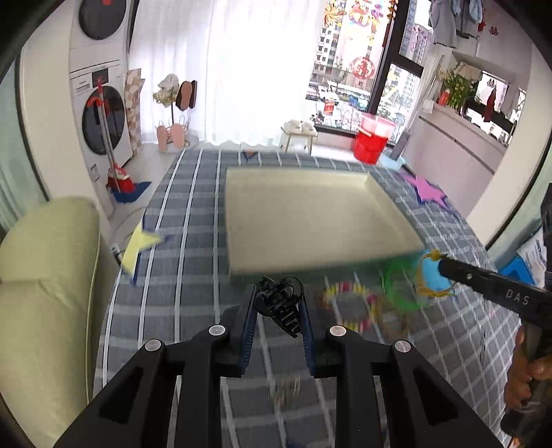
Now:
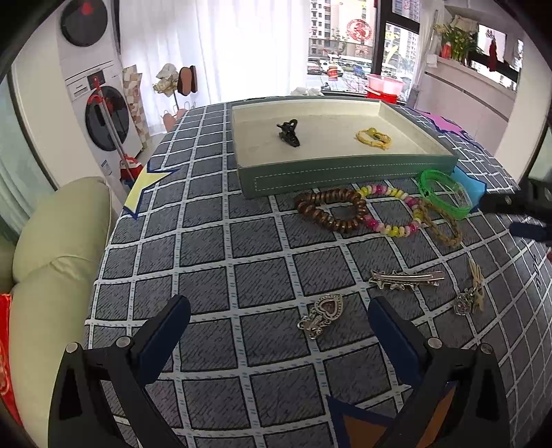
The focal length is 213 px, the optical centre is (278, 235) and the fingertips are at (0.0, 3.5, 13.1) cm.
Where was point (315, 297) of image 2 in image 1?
[281, 375]
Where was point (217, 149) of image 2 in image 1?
[209, 217]
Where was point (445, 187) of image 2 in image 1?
[407, 276]
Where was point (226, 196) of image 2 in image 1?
[216, 281]
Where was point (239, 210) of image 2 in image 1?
[227, 296]
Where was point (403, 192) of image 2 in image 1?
[366, 287]
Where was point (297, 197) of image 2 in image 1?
[272, 295]
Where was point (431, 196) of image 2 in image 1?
[390, 292]
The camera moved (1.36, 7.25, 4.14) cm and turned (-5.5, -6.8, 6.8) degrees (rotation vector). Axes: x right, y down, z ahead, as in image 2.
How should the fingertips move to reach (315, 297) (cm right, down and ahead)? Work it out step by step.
Same point in image 1: (281, 375)
Lens distortion: too large to triangulate
Depth by eye ≈ 13.4 cm
Right of the camera = (x - centre x) · depth / focal length = (315 - 278) · 13.4 / 213 = 2.3 cm
Down from the camera = (y - centre y) · depth / focal length = (297 - 235) · 13.4 / 213 = 3.9 cm
Offset = (right, down, depth) - fingertips = (2.3, 3.9, 13.4) - (0.0, 3.5, 13.1) = (2.3, 0.4, 0.3) cm
Between the fingers? maybe
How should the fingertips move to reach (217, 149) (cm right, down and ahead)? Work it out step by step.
Same point in image 1: (209, 217)
Lens distortion: too large to triangulate
Depth by eye ≈ 25.9 cm
Right of the camera ≈ -8.1 cm
Down from the camera ≈ -11.6 cm
Offset = (right, down, depth) - fingertips = (-8.1, -11.6, 25.9) - (0.0, 3.5, 13.1) = (-8.1, -15.1, 12.8) cm
Between the fingers? no
